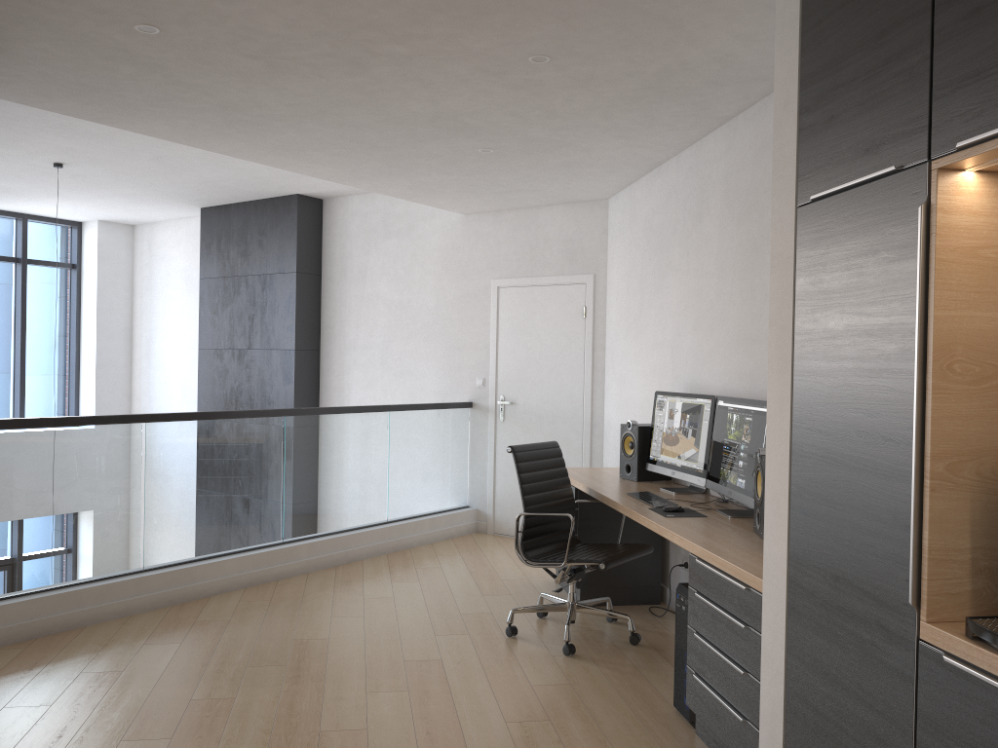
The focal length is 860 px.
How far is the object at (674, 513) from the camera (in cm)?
399.1
